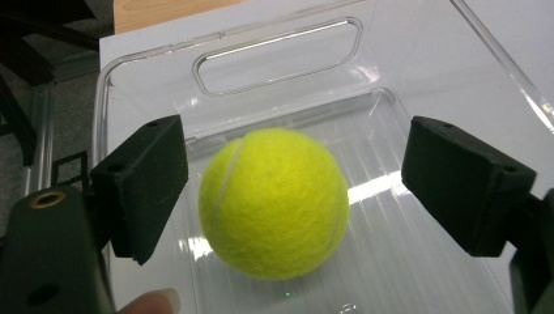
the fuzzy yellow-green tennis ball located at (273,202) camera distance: 11 cm
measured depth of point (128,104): 14 cm
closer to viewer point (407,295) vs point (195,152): point (407,295)
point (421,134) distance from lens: 9 cm
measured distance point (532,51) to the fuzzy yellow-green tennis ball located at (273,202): 22 cm
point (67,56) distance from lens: 115 cm
